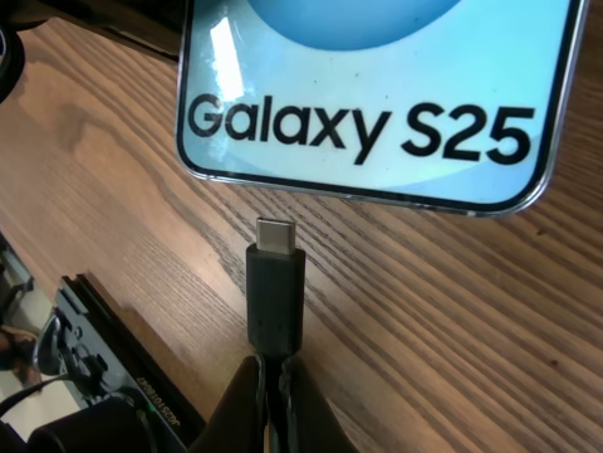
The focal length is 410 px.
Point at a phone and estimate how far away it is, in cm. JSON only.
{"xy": [386, 101], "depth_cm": 7.0}
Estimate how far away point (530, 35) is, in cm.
6.1
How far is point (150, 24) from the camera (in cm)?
10.5
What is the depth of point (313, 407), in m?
0.068
